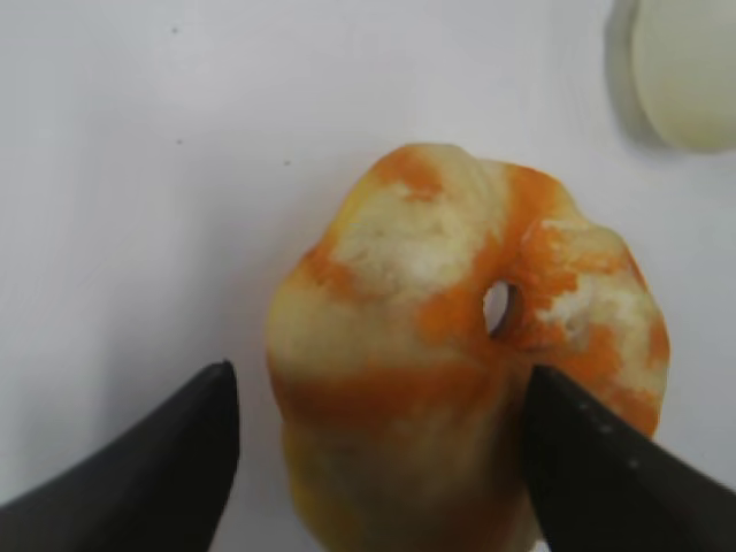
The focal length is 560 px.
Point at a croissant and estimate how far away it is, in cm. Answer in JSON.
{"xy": [460, 344], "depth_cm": 10.3}
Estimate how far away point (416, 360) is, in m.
0.099
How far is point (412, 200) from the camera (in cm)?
10.7
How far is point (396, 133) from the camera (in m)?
0.129
